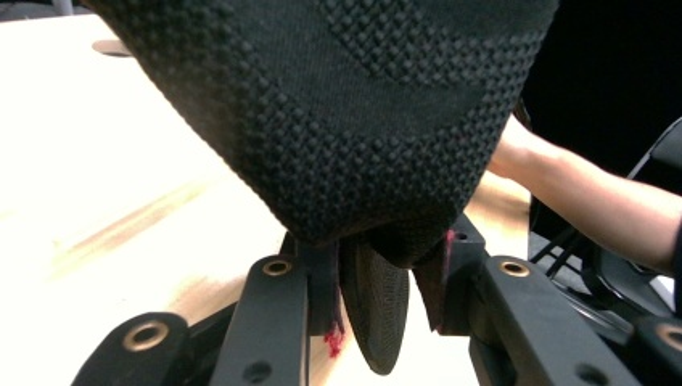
Distance of the fabric located at column 346, row 121 from the lens, in inches? A rough figure will do.
Answer: 2 in.
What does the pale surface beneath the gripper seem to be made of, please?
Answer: Light-coloured wood
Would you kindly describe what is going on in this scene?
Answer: A dark gripper is holding a black, textured piece of fabric above a pale, brightly lit wooden surface. A person's arm reaches in from the right, and part of a dark chair is visible behind it.
Give me the range from the camera to point column 90, row 179. (in inches) A rough figure will do.
Answer: 12 in.
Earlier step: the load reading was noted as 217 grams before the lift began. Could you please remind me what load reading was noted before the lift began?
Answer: The load reading noted before the lift was 217 grams.
Are the camera and point column 325, row 303 more than 2 in apart? Return a boolean.
Answer: True
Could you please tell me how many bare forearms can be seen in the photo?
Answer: Just one
